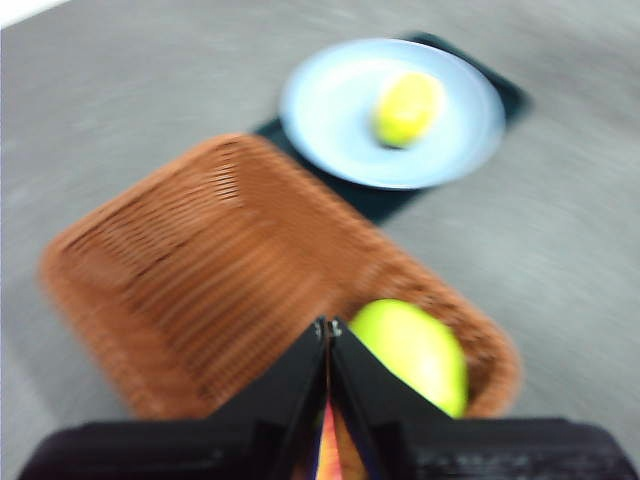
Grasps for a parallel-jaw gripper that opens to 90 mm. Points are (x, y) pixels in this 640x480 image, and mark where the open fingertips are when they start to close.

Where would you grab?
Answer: [[365, 112], [445, 122]]

